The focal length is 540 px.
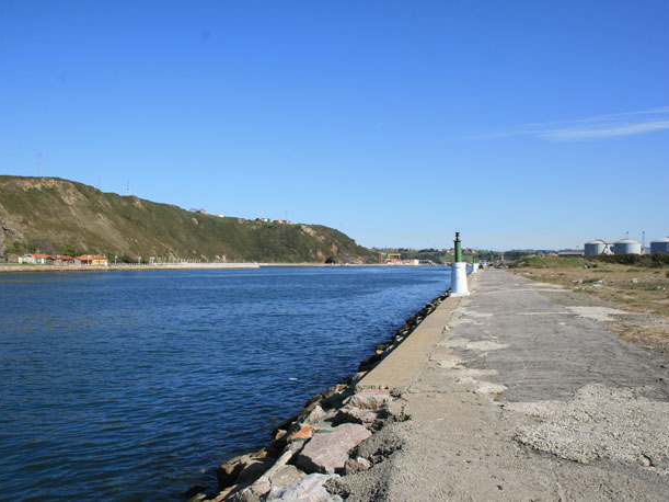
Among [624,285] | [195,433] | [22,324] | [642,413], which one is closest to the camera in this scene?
[642,413]

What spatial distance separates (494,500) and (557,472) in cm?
87

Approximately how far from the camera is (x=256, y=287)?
209 feet

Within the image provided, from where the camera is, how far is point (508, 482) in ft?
14.7

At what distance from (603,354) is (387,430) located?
625cm

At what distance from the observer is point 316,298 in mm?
44915

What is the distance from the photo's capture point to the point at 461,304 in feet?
76.2

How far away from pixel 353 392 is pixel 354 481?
3615 millimetres

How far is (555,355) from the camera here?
1033 cm

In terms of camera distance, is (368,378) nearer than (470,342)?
Yes

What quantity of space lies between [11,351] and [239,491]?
1647 cm

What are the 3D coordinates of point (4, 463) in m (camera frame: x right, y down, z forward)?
(-5.22, 3.36, 8.44)

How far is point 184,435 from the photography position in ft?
31.8

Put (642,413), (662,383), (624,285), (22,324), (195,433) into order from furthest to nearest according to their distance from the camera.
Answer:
(624,285) > (22,324) > (195,433) > (662,383) > (642,413)

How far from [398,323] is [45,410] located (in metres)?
18.8

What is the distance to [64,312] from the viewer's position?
106ft

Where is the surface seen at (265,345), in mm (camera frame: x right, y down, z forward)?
(-2513, 3454, 19590)

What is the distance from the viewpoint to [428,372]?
9090 millimetres

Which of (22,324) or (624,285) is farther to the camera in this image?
(624,285)

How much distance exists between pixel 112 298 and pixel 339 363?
33844 millimetres

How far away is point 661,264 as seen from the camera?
74.4m

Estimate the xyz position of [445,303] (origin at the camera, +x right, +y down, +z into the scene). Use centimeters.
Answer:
(496, 234, 2435)
